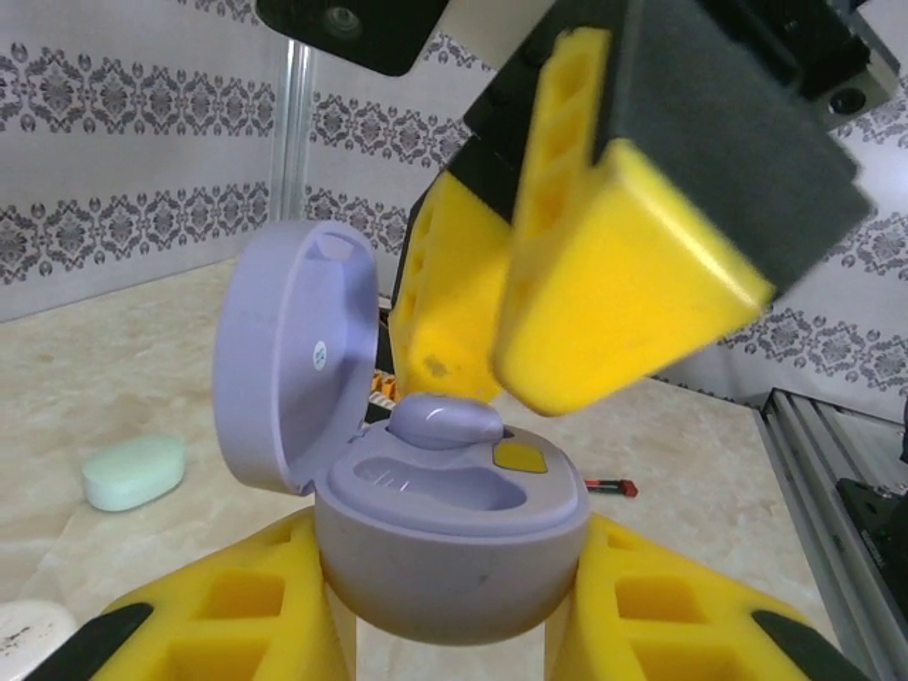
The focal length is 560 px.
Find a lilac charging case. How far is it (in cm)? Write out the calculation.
Location: (451, 514)
Edges: (230, 285), (540, 621)
Size in the image = sqrt((540 - 230)^2 + (621 - 285)^2) = 457 px
True size: about 5.7 cm
Distance = focal length * true size / size in the image = 560 * 5.7 / 457 = 7.0 cm
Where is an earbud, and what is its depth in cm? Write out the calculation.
Location: (430, 422)
Edges: (391, 415), (502, 433)
Size in the image = sqrt((502 - 391)^2 + (433 - 415)^2) = 112 px
True size: about 2.0 cm
Distance = focal length * true size / size in the image = 560 * 2.0 / 112 = 10.0 cm
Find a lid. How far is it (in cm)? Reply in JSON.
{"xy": [294, 432], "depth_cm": 8.8}
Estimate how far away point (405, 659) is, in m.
0.28
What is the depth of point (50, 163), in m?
0.51
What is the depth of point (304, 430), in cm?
9.2
